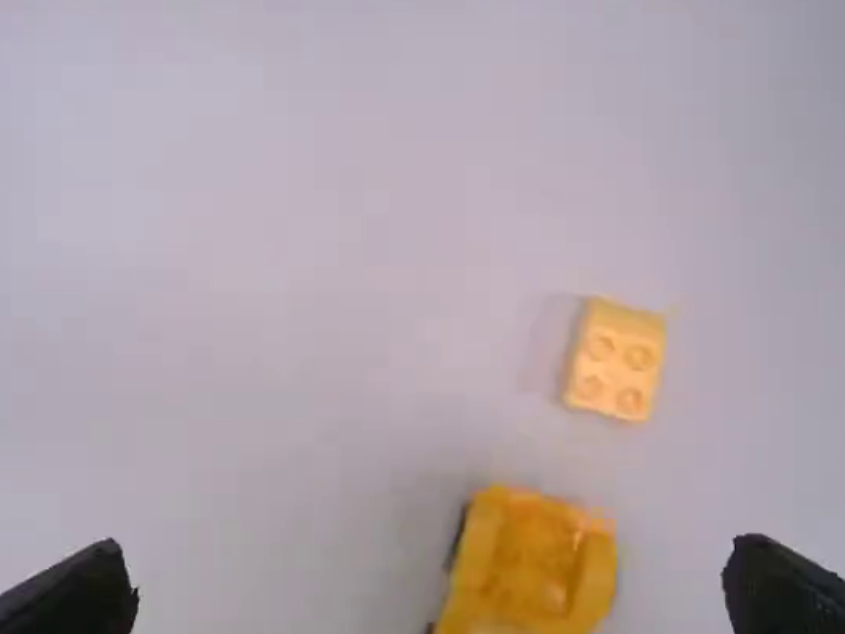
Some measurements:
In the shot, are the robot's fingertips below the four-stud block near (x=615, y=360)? yes
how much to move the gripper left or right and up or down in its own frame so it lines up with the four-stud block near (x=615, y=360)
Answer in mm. 67 millimeters to the right; 29 millimeters down
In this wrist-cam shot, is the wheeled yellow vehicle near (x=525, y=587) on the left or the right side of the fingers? right
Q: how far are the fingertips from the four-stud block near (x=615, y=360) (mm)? 147 millimeters
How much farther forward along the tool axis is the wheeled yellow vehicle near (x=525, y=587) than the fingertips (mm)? 80 millimeters
